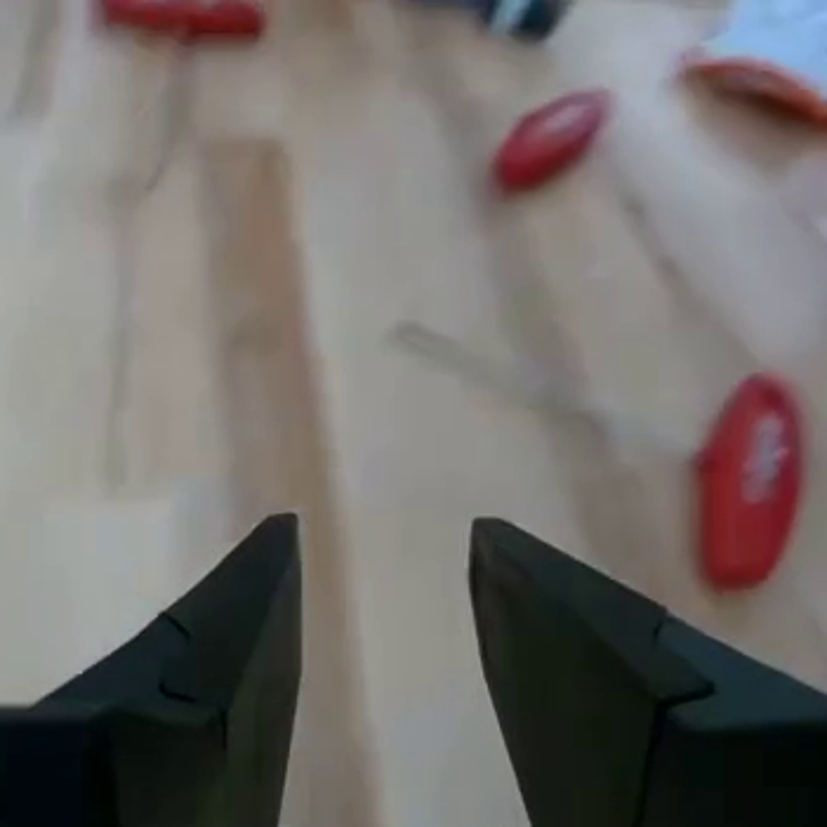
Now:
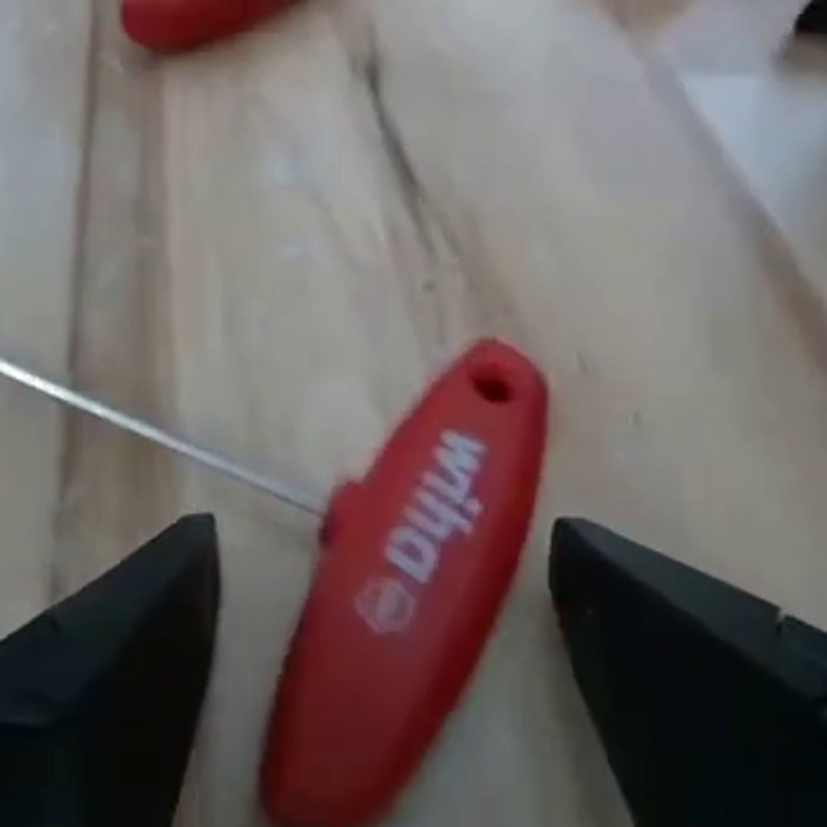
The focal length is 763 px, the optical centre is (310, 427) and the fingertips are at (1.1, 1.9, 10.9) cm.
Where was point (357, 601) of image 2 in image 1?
[735, 491]
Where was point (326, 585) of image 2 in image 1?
[714, 487]
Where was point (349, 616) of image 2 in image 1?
[732, 497]
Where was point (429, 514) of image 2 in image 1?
[759, 454]
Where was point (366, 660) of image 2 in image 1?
[747, 514]
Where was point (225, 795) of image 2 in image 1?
[673, 574]
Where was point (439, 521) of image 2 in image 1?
[770, 455]
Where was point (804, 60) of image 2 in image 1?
out of view
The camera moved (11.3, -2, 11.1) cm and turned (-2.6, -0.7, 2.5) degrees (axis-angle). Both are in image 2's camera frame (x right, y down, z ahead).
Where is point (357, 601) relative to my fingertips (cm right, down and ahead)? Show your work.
Same point in image 1: (735, 491)
Lens distortion: small
With the camera's turn undone = (735, 491) rotated by (2.6, 0.7, -2.5) degrees = (748, 438)
Parallax in x = 748 - 357 = 391 px
Pixels from centre = 748 - 310 = 438 px
Depth = (focal length × move right - pixels from centre × move ahead) / parallax = (763 × 11.3 - 438 × 11.1) / 391 = (8621.9 - 4861.8) / 391 = 3760.1 / 391 = 9.6 cm
Right of the camera = (x - centre x) × depth / focal length = (357 - 310) × 9.6 / 763 = 0.6 cm
Down from the camera = (y - centre y) × depth / focal length = (601 - 427) × 9.6 / 763 = 2.2 cm
Offset = (right, down, depth) - fingertips = (0.6, 2.2, 9.6) - (1.1, 1.9, 10.9) = (-0.5, 0.3, -1.3) cm
Is that point where the fingertips would close? yes
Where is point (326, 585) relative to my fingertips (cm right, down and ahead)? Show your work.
Same point in image 1: (714, 487)
Lens distortion: small
With the camera's turn undone = (714, 487) rotated by (2.6, 0.7, -2.5) degrees = (727, 435)
Parallax in x = 727 - 326 = 401 px
Pixels from centre = 727 - 310 = 417 px
Depth = (focal length × move right - pixels from centre × move ahead) / parallax = (763 × 11.3 - 417 × 11.1) / 401 = (8621.9 - 4628.7) / 401 = 3993.2 / 401 = 10.0 cm
Right of the camera = (x - centre x) × depth / focal length = (326 - 310) × 10.0 / 763 = 0.2 cm
Down from the camera = (y - centre y) × depth / focal length = (585 - 427) × 10.0 / 763 = 2.1 cm
Offset = (right, down, depth) - fingertips = (0.2, 2.1, 10.0) - (1.1, 1.9, 10.9) = (-0.9, 0.2, -0.9) cm
Is that point where the fingertips would close? yes
